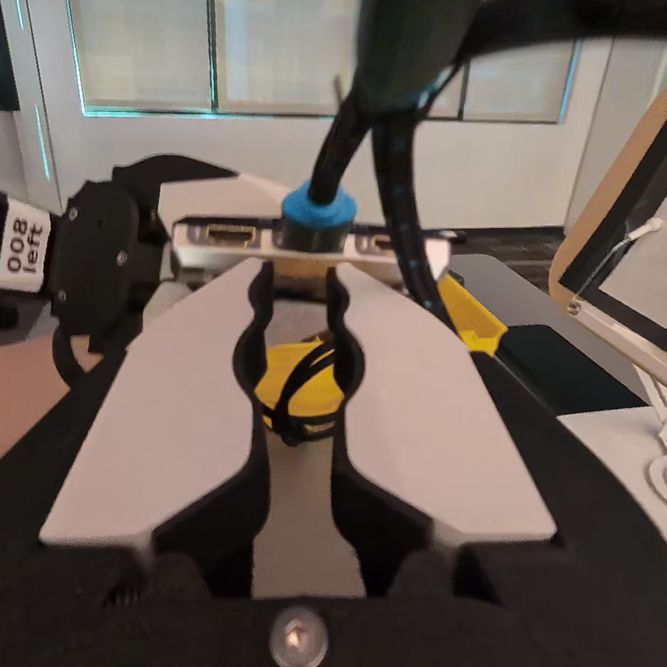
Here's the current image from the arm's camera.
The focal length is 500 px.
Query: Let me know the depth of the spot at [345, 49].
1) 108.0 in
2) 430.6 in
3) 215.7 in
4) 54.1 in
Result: 1) 108.0 in
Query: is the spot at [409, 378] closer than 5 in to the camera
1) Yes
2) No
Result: 1) Yes
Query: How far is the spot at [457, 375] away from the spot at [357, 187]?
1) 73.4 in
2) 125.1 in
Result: 2) 125.1 in
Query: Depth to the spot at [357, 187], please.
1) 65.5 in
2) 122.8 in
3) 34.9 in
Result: 2) 122.8 in
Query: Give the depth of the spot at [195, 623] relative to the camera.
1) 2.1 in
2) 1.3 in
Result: 1) 2.1 in
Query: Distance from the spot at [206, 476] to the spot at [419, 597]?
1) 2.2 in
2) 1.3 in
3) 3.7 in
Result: 2) 1.3 in
